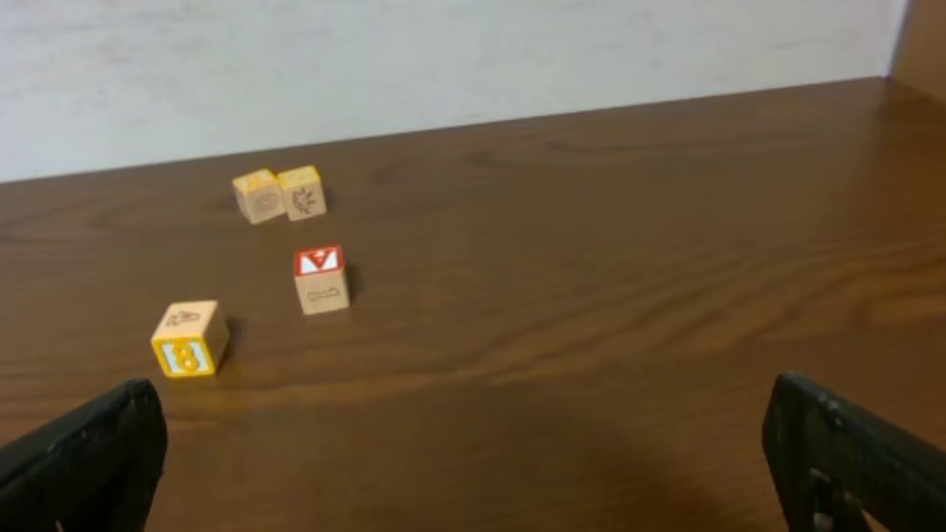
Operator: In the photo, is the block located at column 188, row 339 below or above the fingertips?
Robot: The block located at column 188, row 339 appears above the fingertips in the photo.
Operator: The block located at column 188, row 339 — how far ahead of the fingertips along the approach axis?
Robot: 0.200 metres along the approach axis.
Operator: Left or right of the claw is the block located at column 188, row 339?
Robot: The block located at column 188, row 339? left.
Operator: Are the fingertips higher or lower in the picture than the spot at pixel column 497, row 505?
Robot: The fingertips are higher in the picture.
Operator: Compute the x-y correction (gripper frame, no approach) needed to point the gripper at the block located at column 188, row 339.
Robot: It's 0.146 metres to the left and 0.134 metres down in the gripper's frame.
